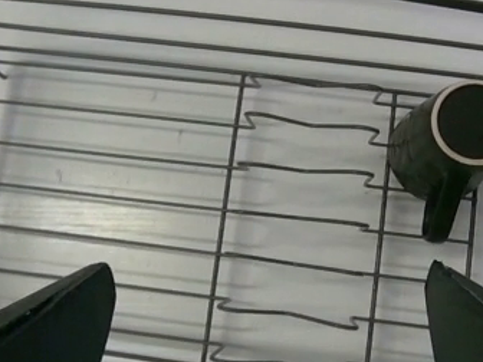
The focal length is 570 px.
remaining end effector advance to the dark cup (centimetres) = 15.1
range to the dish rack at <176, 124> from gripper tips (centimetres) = 29.8
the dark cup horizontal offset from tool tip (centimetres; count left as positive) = -10.0
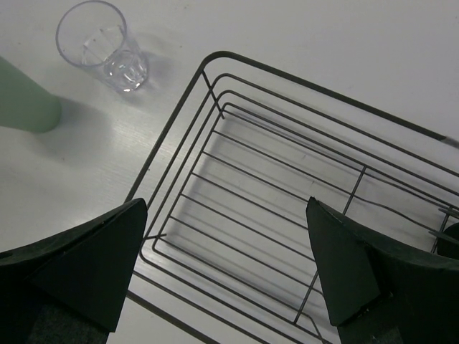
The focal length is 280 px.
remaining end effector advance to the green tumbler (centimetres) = 19.5
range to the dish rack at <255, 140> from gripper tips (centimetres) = 24.0
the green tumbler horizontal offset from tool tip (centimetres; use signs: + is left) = +25.0
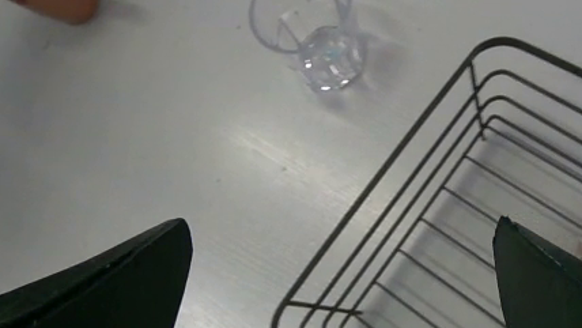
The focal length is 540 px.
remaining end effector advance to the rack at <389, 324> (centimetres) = 9.2
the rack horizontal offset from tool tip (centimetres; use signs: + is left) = -2.9
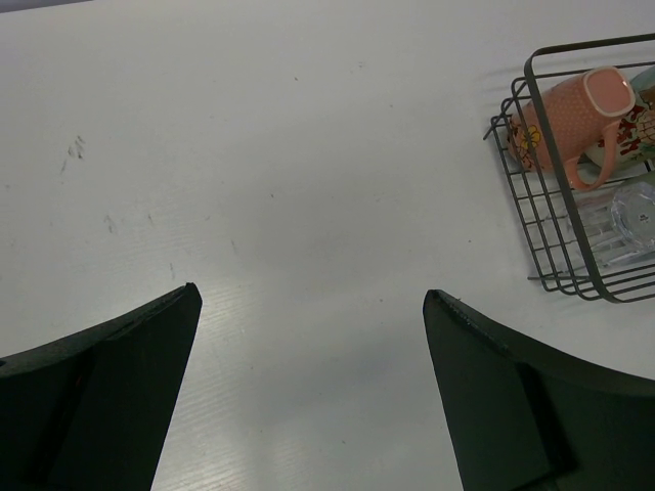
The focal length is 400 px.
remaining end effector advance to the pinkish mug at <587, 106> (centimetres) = 25.3
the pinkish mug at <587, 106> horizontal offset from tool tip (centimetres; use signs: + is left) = -24.3
